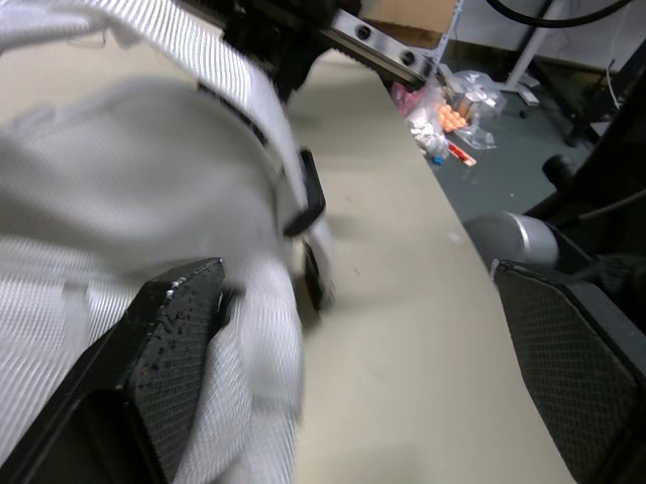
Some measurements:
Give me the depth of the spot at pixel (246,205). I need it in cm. Around 11.4 cm.
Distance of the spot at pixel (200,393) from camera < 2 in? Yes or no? No
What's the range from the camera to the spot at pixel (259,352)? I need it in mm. Roughly 97 mm from the viewpoint.
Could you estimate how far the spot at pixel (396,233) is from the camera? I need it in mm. The spot at pixel (396,233) sits about 197 mm away.
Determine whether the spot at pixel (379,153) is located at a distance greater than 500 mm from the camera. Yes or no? No
